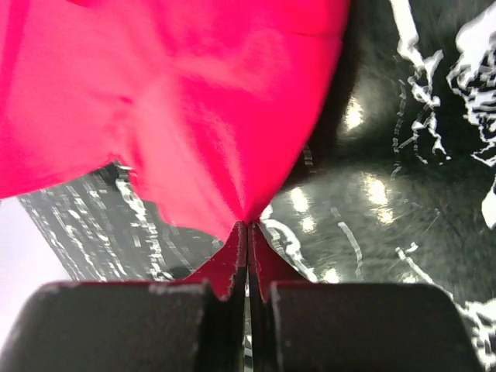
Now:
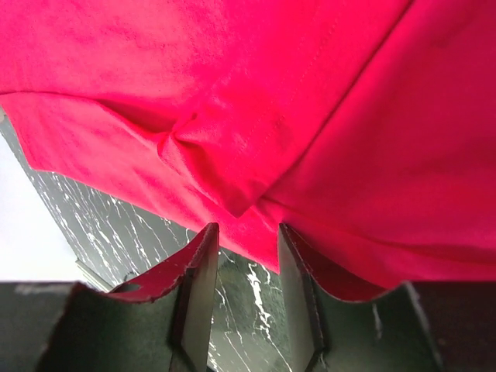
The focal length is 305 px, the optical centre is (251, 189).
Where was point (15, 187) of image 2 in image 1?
[12, 217]
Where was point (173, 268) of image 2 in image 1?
on the gripper
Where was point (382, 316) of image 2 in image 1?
on the gripper
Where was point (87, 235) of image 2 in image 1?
[67, 230]
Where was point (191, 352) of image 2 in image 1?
on the gripper
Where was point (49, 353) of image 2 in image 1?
on the gripper
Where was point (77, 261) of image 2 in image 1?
hidden
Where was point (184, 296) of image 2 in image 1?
on the gripper
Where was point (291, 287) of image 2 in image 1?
on the gripper
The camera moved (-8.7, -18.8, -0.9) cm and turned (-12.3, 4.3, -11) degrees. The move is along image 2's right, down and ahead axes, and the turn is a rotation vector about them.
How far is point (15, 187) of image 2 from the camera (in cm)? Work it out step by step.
In image 1: (12, 217)
Lens distortion: small
Corrected for the turn = (12, 217) rotated by (12.3, -4.3, 11) degrees = (-27, 99)
Shift in y = 99 − 187 = -88 px
Pixels from centre = 99 − 189 = -90 px
Depth = (focal length × move down − pixels from centre × move ahead) ÷ shift = (305 × (-18.8) − (-90) × (-0.9)) ÷ (-88) = (-5734 − 81) ÷ (-88) = -5815 ÷ (-88) = 66.1 cm
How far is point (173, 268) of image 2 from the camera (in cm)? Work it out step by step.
In image 1: it moves with the camera, so can't triangulate
Depth ≈ 8.9 cm
